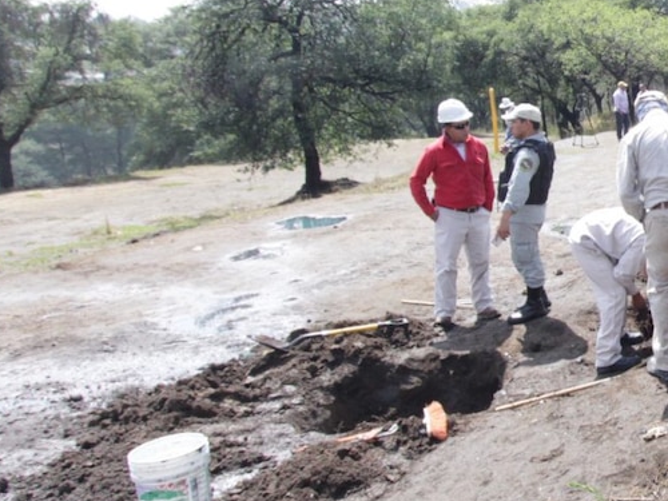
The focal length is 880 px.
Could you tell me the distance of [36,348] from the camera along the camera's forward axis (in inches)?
335

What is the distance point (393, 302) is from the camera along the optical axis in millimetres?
8663

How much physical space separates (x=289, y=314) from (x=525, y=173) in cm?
311

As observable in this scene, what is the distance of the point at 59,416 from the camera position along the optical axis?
22.0 ft

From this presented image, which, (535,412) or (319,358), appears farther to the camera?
(319,358)

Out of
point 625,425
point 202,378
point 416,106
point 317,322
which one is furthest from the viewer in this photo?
point 416,106

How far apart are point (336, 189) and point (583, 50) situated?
1321 centimetres

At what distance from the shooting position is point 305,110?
68.8 ft

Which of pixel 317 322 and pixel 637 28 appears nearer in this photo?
pixel 317 322

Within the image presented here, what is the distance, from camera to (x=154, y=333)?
8677mm

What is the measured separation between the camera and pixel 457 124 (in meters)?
7.09

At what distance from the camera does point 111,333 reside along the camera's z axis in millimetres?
8760

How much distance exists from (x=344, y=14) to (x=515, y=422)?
665 inches

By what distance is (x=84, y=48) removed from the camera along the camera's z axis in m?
36.7

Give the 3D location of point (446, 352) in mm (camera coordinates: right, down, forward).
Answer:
(908, 816, 7008)

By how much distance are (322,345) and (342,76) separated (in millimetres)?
14264

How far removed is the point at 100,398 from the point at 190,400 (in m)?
0.89

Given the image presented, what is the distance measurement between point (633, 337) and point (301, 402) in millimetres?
2461

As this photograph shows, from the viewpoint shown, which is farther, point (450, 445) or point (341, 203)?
point (341, 203)

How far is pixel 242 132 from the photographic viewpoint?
20847 millimetres

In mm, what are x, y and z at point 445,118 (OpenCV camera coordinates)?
(901, -1068, 7057)

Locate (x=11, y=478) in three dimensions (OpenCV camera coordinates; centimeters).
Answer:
(-205, 145, 572)

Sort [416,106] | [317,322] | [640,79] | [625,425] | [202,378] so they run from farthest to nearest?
[640,79], [416,106], [317,322], [202,378], [625,425]
